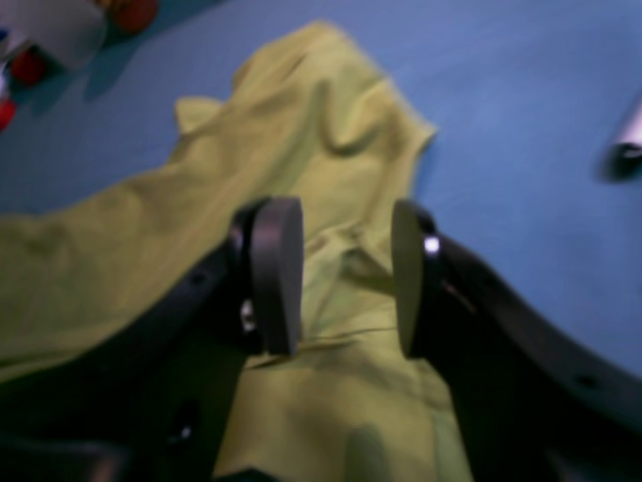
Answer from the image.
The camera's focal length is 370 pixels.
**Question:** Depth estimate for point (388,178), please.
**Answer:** around 23.2 cm

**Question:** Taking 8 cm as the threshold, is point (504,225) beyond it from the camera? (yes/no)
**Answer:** yes

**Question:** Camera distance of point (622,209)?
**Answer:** around 17.0 cm

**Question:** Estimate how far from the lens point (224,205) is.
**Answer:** around 27.9 cm

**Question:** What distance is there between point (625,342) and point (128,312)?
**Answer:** around 31.5 cm

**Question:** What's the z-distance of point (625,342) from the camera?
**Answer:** around 15.5 cm

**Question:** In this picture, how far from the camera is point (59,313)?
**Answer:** around 33.3 cm

